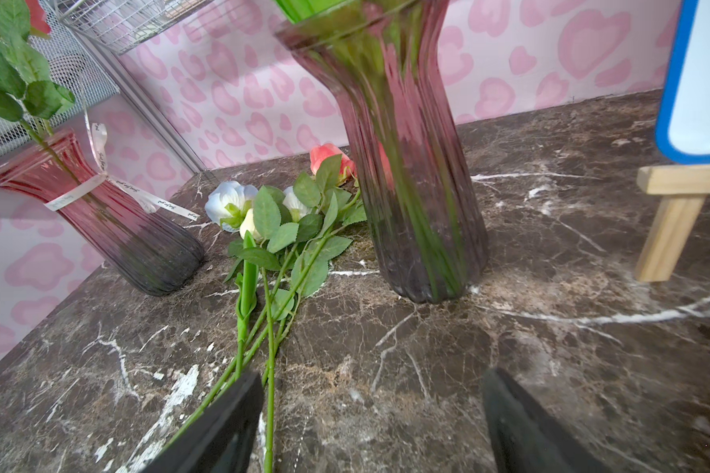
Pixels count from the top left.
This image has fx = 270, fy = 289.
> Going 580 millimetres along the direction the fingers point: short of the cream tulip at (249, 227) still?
No
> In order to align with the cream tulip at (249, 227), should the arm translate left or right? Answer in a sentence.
Relative to my fingers, the cream tulip at (249, 227) is on my left.
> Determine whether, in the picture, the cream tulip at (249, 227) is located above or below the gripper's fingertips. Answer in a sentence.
In the picture, the cream tulip at (249, 227) is above the gripper's fingertips.
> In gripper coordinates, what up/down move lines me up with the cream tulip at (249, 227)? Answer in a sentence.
The up/down move of the end effector in its own frame that lines it up with the cream tulip at (249, 227) is 68 millimetres down.
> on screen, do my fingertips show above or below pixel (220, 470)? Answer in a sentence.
The fingertips appear above pixel (220, 470) in the picture.
